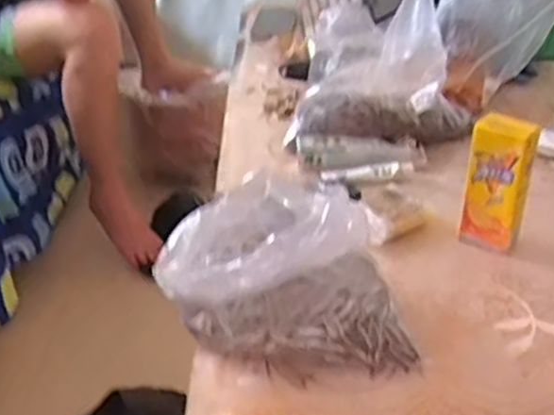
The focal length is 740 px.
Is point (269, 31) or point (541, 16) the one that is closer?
point (541, 16)

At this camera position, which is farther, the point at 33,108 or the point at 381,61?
the point at 33,108

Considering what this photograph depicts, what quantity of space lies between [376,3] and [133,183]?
64.8 cm

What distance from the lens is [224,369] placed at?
2.036 ft

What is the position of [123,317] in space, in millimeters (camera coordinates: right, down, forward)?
(-300, 215, 1442)

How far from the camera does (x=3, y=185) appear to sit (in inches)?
55.51

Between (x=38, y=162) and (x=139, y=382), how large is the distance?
58.5cm

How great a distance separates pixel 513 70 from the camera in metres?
1.213

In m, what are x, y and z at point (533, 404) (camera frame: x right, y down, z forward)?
(0.209, 0.160, 0.589)

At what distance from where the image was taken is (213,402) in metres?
0.591

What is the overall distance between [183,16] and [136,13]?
576 millimetres

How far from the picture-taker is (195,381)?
24.28 inches

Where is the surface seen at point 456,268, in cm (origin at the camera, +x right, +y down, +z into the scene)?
(18.7, 6.4, 76.7)

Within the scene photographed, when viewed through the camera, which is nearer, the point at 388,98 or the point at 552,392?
the point at 552,392

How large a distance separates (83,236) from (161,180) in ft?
1.288

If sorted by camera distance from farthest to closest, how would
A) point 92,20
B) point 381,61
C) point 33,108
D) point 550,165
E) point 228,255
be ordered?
1. point 33,108
2. point 92,20
3. point 381,61
4. point 550,165
5. point 228,255

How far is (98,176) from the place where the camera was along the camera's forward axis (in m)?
1.599

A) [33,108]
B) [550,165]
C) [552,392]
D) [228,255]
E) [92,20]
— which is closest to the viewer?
[552,392]

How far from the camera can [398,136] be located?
1009 mm

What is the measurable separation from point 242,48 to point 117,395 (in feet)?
2.389

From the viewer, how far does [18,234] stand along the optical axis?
1433 mm

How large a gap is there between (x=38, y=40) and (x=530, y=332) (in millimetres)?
1124

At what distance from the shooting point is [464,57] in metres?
1.180
